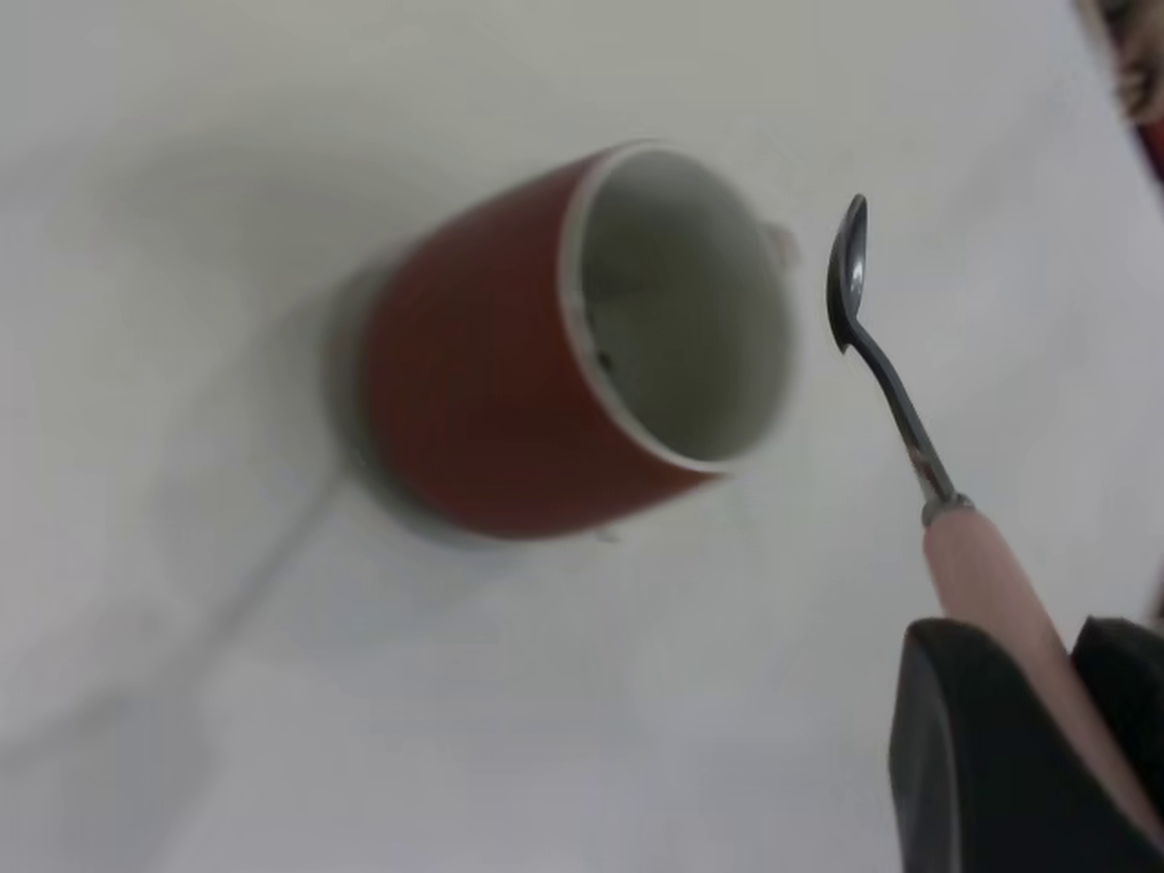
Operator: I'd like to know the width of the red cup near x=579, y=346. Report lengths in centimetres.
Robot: about 11.4 cm
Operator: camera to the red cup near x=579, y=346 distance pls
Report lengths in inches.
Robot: about 9.1 in
